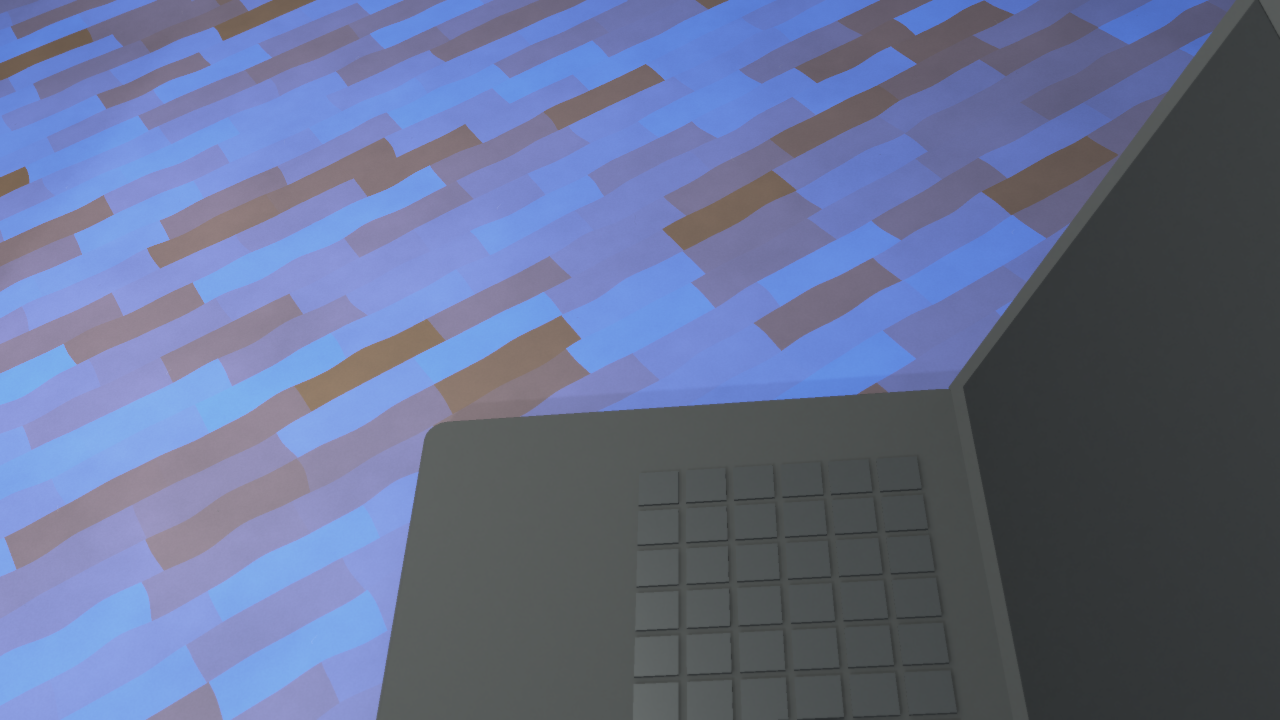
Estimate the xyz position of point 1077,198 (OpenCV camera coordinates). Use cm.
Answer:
(21.0, -7.8, 62.7)

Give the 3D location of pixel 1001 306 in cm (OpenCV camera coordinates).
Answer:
(16.2, -2.4, 58.6)

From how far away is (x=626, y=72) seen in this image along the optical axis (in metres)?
0.745

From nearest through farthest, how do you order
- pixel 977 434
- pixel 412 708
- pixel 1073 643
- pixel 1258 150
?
pixel 1258 150 < pixel 1073 643 < pixel 412 708 < pixel 977 434

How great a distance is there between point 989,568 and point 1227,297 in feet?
0.469

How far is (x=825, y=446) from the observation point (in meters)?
0.529

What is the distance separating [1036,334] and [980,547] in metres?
0.082

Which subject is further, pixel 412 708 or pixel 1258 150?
pixel 412 708

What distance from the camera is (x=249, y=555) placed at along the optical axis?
0.543 metres

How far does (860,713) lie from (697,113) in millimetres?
369

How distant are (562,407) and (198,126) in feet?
1.082

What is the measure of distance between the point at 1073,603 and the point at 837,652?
86mm

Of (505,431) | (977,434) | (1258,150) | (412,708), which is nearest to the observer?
(1258,150)

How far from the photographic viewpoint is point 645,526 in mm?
512

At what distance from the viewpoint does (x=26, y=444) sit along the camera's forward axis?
0.603m

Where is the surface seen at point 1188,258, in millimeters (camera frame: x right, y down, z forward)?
(169, -31, 402)

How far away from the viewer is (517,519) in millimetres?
523

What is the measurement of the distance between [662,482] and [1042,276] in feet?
0.547

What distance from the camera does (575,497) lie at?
1.730 ft

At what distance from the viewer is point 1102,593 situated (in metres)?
0.406

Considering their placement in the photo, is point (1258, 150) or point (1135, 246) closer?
point (1258, 150)

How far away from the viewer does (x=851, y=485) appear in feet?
1.683

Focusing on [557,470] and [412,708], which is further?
[557,470]
